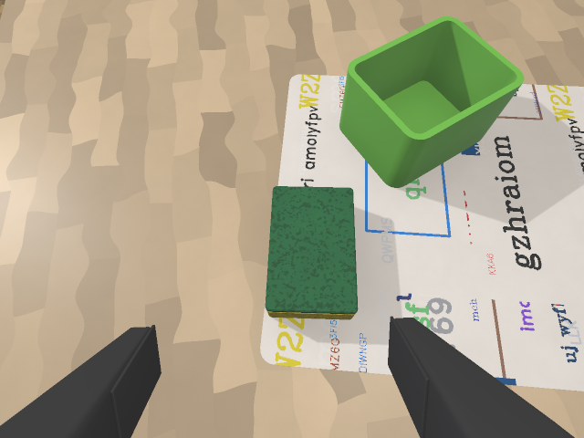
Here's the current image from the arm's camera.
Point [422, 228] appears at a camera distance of 35 cm.
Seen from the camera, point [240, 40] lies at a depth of 46 cm.
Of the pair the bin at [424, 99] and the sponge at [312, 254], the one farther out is the bin.
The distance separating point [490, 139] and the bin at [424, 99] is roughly 8 cm.
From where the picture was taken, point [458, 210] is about 36 cm away.
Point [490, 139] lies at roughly 39 cm from the camera.
